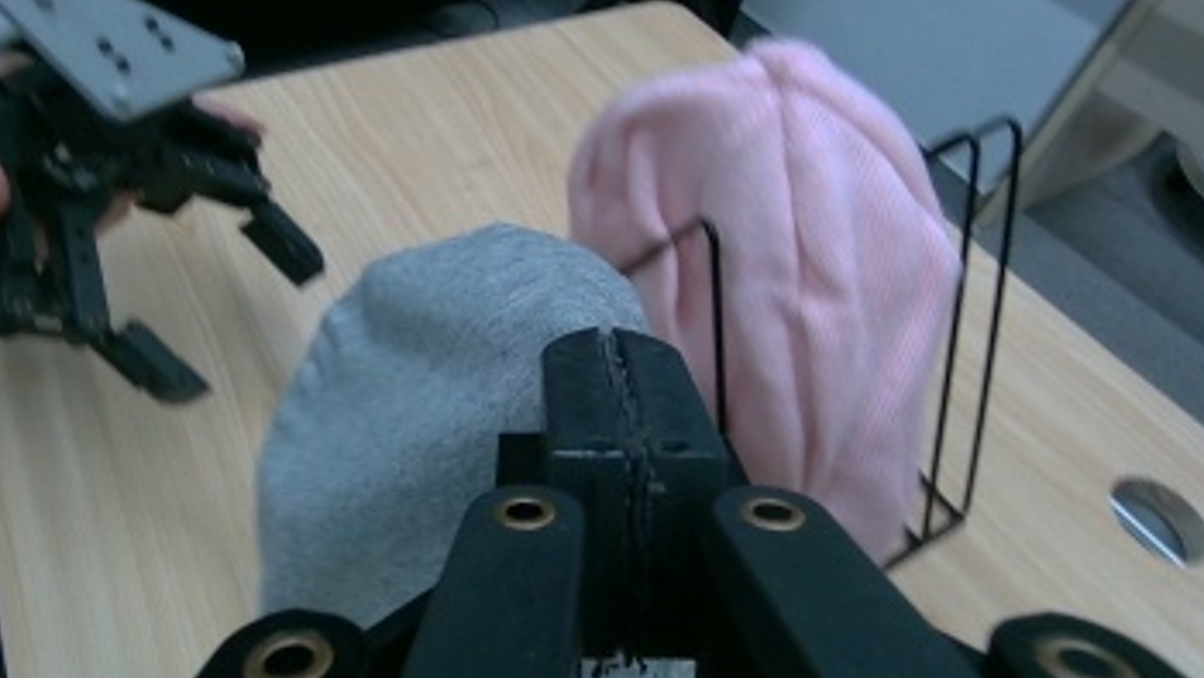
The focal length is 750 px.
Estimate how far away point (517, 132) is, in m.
0.540
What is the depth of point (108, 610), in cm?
30.9
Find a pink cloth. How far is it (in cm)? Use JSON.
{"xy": [755, 142], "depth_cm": 22.7}
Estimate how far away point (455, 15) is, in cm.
152.2
